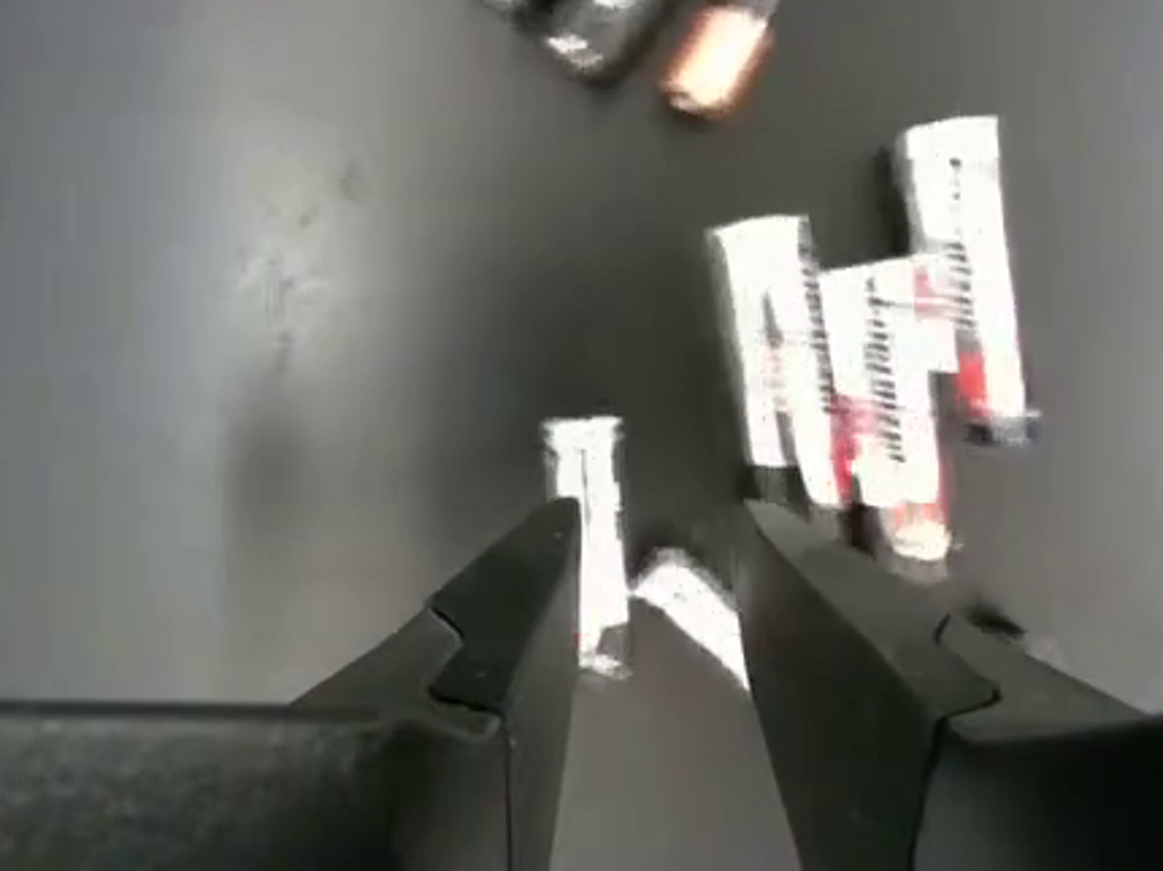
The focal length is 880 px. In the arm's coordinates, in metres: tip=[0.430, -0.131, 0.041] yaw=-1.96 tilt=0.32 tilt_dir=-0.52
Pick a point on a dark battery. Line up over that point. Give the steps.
Dark battery: at (723, 50)
Spot straight below the gripper: (635, 506)
Error right in the image ≈ 0.012 m
Error up in the image ≈ 0.066 m
Image right, in the arm's axes = (cos(yaw), sin(yaw)) = (cos(-1.96), sin(-1.96)) = (-0.379, -0.925)
Image up, in the arm's axes = (-sin(yaw), cos(yaw)) = (0.925, -0.379)
Move = error right × image right + error up × image up = 0.012 × (-0.379, -0.925) + 0.066 × (0.925, -0.379) = (0.057, -0.036) m
New position = tip + move = (0.430, -0.131) + (0.057, -0.036) = (0.487, -0.167) m
Distance to move = √(0.057² + (-0.036)²) = 0.067 m
Lined up before the move (within 0.02 m)? 0.067 ≥ 0.02, so no
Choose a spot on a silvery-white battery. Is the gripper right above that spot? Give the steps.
Silvery-white battery: at (580, 439)
Spot straight below the gripper: (635, 506)
Error right in the image ≈ -0.009 m
Error up in the image ≈ 0.011 m
Image right, in the arm's axes = (cos(yaw), sin(yaw)) = (cos(-1.96), sin(-1.96)) = (-0.379, -0.925)
Image up, in the arm's axes = (-sin(yaw), cos(yaw)) = (0.925, -0.379)
Move = error right × image right + error up × image up = -0.009 × (-0.379, -0.925) + 0.011 × (0.925, -0.379) = (0.014, 0.004) m
New position = tip + move = (0.430, -0.131) + (0.014, 0.004) = (0.444, -0.127) m
Distance to move = √(0.014² + 0.004²) = 0.015 m
Lined up (within 0.02 m)? 0.015 < 0.02, so yes
